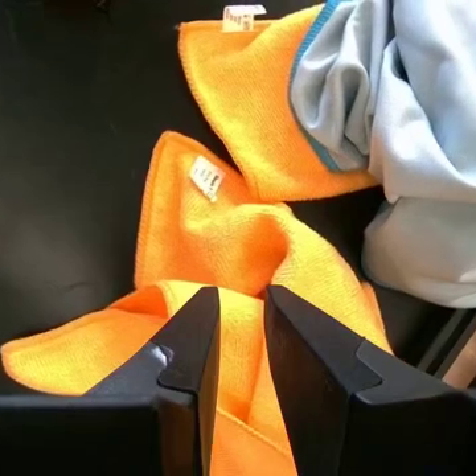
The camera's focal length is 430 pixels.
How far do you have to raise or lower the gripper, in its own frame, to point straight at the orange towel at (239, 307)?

down: 2.2 in

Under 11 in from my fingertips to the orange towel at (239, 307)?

yes

